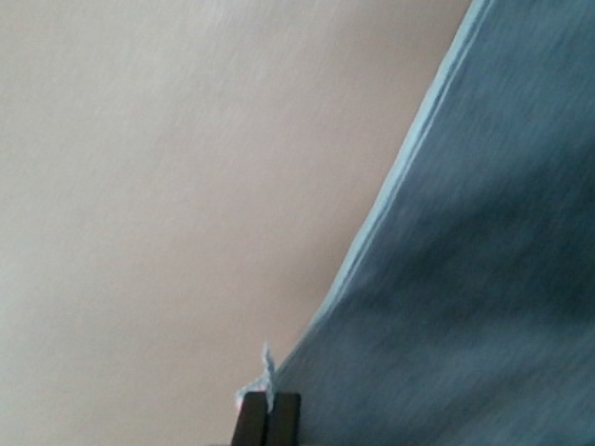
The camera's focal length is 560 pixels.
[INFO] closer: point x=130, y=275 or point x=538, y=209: Point x=538, y=209
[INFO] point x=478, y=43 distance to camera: 165mm
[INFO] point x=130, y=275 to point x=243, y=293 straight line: 47mm
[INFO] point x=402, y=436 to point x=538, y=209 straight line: 91mm
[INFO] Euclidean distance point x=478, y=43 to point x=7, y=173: 179mm
